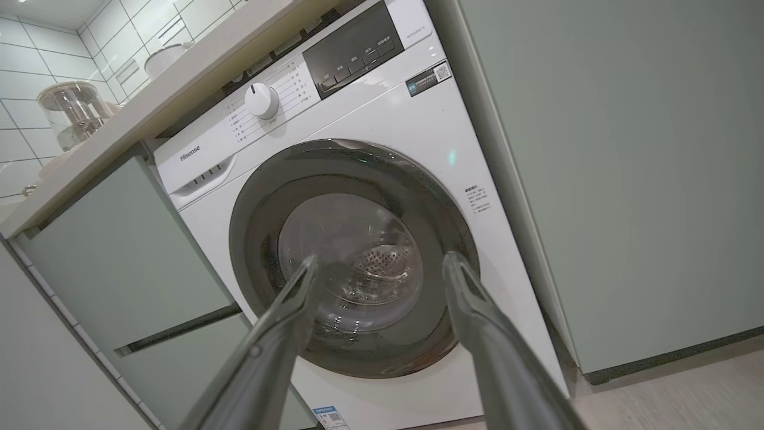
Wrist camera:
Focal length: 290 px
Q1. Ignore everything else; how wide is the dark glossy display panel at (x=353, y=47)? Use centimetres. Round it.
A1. Around 8 centimetres.

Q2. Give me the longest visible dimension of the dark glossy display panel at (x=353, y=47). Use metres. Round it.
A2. Around 0.16 metres.

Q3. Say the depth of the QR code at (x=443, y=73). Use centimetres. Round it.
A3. Around 43 centimetres.

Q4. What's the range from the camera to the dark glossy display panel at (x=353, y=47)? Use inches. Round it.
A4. Around 18 inches.

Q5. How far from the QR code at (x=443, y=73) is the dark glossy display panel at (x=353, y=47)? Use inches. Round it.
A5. Around 6 inches.

